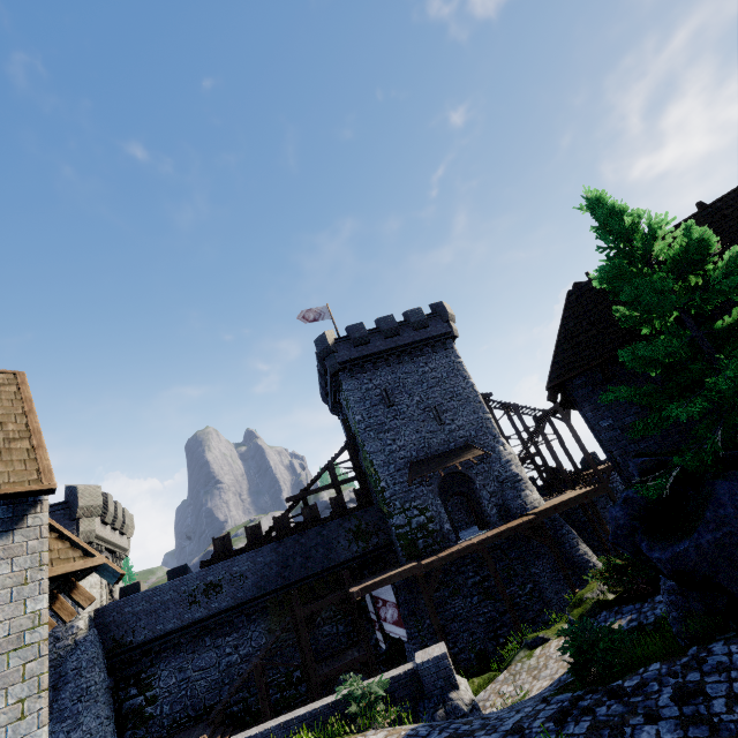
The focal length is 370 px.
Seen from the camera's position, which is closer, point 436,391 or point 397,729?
point 397,729

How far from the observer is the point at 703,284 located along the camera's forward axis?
321 inches

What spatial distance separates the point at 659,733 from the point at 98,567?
8597 mm

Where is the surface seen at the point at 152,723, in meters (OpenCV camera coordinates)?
(-11.55, 18.95, 19.72)

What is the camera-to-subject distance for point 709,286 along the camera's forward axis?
789 centimetres

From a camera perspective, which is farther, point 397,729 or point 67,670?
point 67,670

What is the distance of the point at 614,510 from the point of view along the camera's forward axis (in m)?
8.45

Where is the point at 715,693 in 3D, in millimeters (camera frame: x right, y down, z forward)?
(5106, 4783, 5438)

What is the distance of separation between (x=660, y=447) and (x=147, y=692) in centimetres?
2747

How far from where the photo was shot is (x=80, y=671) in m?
18.5

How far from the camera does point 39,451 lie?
5973mm

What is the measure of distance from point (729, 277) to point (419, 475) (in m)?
19.8

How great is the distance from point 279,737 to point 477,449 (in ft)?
62.6

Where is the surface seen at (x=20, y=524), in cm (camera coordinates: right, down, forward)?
(-499, 222, 528)

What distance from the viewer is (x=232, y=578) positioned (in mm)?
22875

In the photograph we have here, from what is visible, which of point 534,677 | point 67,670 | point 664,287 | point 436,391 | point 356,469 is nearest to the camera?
point 664,287

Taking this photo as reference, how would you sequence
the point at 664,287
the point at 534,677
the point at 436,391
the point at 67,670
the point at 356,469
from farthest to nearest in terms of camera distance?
the point at 356,469, the point at 436,391, the point at 67,670, the point at 534,677, the point at 664,287

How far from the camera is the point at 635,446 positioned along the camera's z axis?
430 inches

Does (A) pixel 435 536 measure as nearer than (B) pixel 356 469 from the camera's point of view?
Yes

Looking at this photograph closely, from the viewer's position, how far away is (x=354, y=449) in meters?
29.4

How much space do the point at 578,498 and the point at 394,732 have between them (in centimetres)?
1926

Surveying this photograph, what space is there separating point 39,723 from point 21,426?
4300 millimetres

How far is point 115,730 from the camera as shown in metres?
18.7
